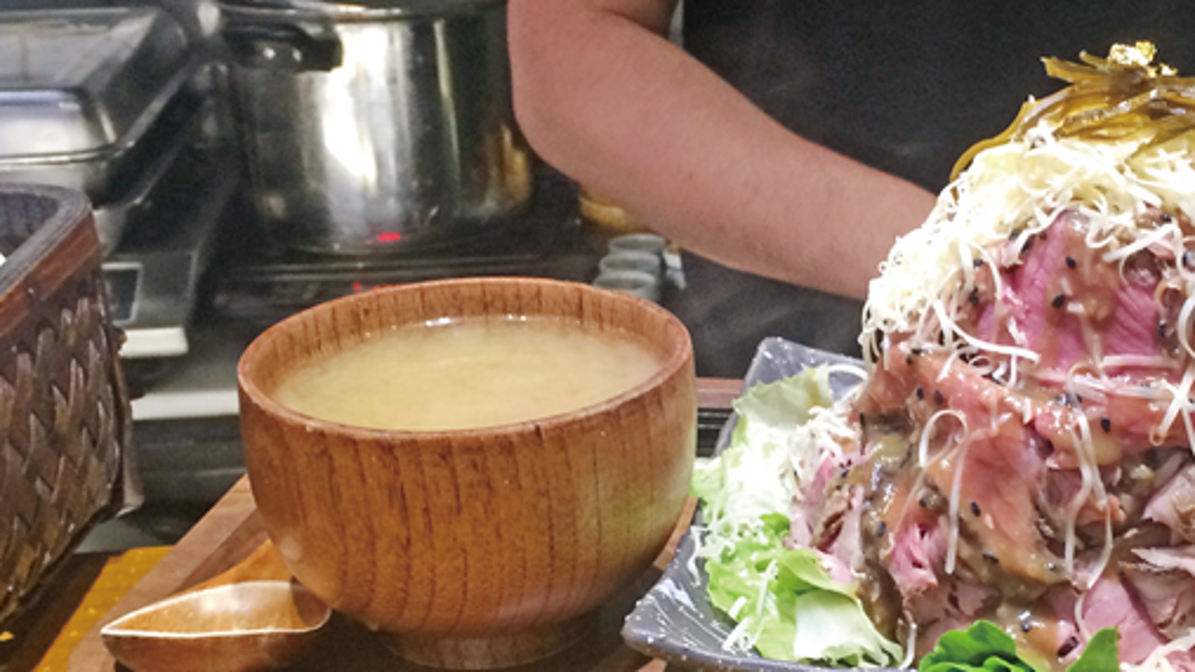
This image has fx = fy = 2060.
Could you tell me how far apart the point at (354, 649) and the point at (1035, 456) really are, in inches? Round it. I'd say 9 inches.
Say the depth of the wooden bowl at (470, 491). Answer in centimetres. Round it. Somewhere near 58 centimetres.
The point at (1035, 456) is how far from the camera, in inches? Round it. 24 inches.
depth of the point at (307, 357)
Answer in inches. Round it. It's 25 inches away.
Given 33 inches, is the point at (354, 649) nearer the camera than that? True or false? True
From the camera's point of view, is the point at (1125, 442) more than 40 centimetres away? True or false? True
